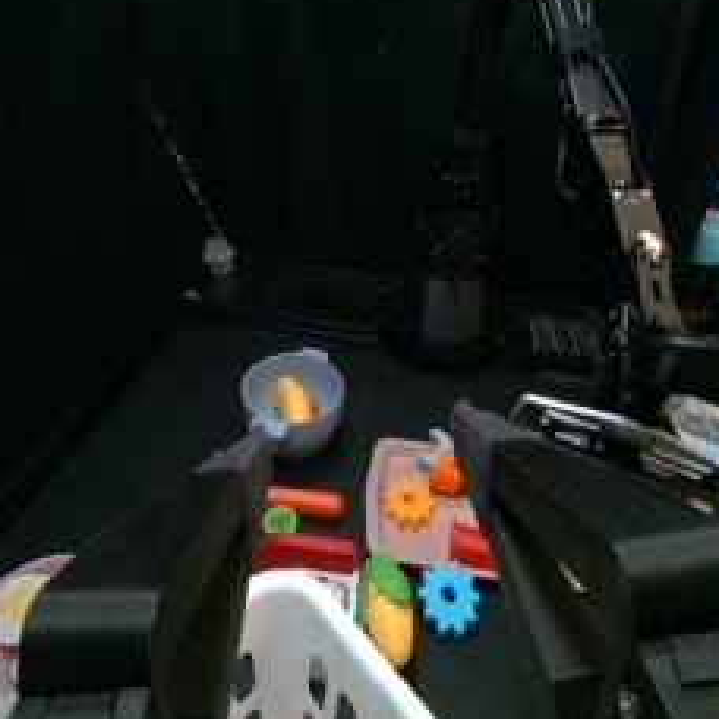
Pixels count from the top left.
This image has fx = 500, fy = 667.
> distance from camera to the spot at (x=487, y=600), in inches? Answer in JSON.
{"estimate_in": 18.0}
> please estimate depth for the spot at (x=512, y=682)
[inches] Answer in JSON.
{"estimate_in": 16.0}
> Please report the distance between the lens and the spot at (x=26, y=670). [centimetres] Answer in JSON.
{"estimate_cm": 6.8}
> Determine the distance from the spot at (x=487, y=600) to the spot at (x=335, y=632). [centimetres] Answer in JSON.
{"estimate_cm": 22.7}
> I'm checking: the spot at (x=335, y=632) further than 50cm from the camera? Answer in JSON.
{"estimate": false}
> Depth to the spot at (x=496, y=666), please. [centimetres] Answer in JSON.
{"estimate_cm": 41.5}
